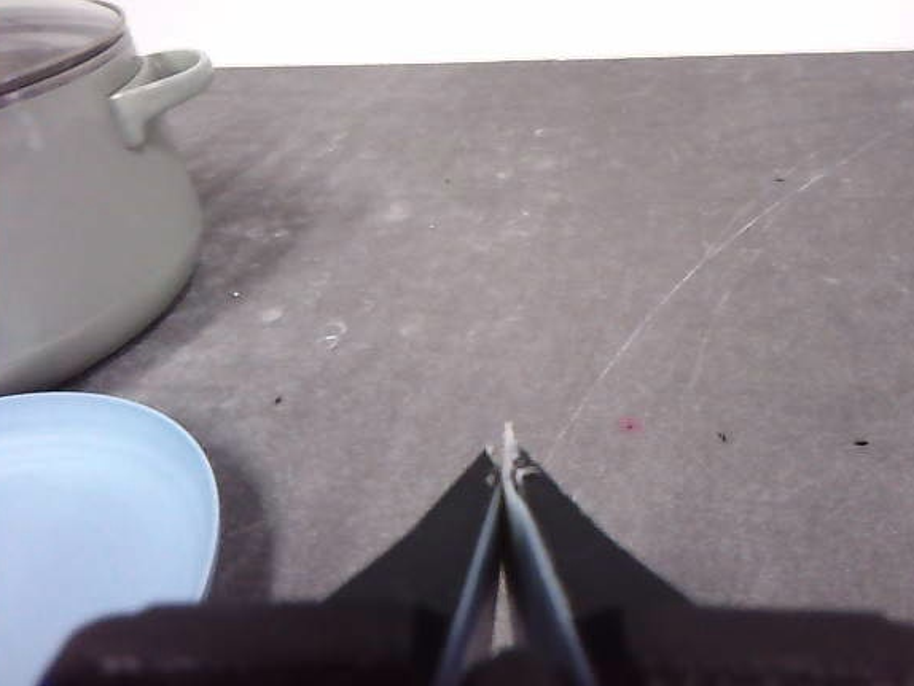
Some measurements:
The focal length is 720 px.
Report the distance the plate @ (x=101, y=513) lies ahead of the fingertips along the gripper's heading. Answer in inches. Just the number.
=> 4.4
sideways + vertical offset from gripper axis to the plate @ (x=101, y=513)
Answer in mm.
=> left 152 and down 91
